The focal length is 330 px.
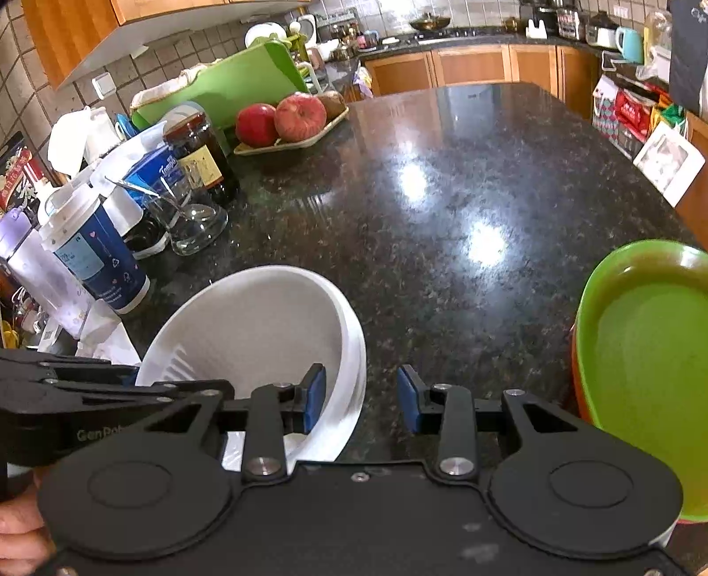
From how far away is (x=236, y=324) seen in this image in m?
0.180

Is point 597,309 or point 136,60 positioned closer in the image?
point 597,309

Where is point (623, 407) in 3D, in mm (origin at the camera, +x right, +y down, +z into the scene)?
(142, 63, 131)

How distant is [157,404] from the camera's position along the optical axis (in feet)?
0.390

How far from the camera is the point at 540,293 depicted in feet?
0.687

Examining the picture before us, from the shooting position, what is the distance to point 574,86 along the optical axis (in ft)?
6.413

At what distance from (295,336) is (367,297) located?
0.082 meters

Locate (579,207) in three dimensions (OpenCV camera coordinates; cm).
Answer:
(20.0, -7.9, 25.2)

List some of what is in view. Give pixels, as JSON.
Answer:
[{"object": "green plate", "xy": [650, 363]}]

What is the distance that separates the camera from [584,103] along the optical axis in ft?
6.706

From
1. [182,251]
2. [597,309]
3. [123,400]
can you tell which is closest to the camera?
[123,400]

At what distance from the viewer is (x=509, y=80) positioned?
2.073 metres

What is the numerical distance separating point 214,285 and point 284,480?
0.142m

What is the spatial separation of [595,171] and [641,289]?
0.183 m

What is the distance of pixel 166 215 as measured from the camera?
345 mm

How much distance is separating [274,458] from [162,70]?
158.7 cm

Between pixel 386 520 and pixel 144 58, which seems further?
pixel 144 58

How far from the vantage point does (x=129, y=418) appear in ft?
0.330
